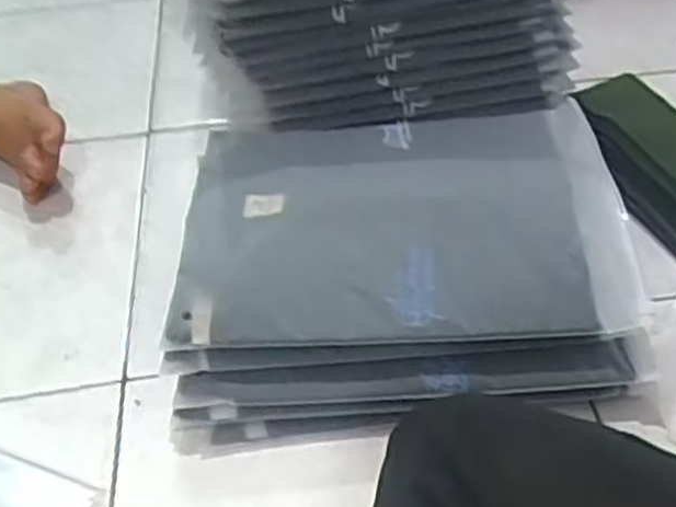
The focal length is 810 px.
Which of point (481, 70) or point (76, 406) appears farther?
point (481, 70)

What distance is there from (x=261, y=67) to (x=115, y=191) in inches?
8.94

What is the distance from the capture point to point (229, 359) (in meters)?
0.67

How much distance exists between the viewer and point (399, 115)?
36.72 inches

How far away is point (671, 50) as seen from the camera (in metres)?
1.12

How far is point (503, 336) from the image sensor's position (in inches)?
25.90

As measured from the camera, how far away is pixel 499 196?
0.72 m

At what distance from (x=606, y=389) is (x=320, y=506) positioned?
0.830ft

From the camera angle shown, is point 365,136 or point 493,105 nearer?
point 365,136

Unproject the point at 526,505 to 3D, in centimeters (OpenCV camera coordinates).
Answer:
(10.9, 14.5, 46.4)

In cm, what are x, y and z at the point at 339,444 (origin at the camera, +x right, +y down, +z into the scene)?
(0.2, 15.9, 68.5)

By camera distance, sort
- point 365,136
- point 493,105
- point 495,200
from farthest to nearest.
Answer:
1. point 493,105
2. point 365,136
3. point 495,200

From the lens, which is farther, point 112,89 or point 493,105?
point 112,89

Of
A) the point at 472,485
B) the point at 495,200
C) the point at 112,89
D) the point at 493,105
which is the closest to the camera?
the point at 472,485

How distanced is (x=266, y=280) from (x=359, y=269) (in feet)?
0.26

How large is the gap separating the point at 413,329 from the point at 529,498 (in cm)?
21.4

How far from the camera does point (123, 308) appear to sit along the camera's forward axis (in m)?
0.84

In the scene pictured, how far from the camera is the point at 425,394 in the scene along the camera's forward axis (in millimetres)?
672

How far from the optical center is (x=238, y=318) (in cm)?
66.6

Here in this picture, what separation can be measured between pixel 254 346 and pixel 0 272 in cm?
36.8

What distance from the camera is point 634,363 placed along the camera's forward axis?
666 millimetres

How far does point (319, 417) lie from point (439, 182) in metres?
0.23

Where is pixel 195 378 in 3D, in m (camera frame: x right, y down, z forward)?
(-0.114, 0.101, 0.672)
